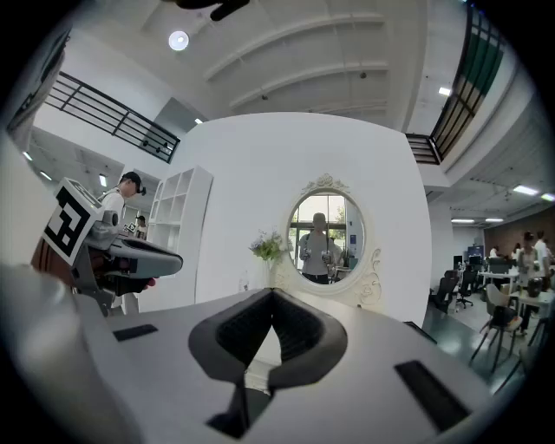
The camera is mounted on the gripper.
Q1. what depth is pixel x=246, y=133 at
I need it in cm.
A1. approximately 127.1 cm

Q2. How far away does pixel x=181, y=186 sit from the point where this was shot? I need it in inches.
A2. approximately 48.5 in

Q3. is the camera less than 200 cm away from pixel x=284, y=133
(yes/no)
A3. yes

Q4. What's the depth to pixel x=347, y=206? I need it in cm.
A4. approximately 73.6 cm

